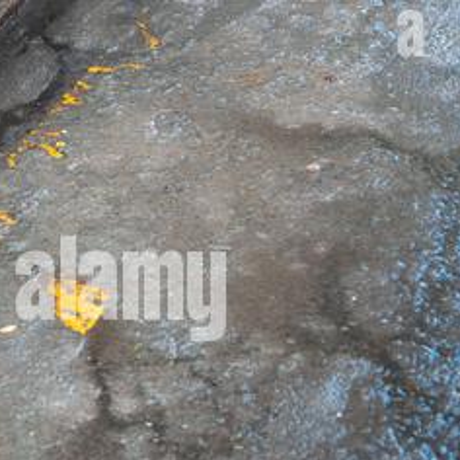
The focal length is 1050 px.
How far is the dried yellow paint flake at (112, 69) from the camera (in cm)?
457.8
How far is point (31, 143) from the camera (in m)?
4.078
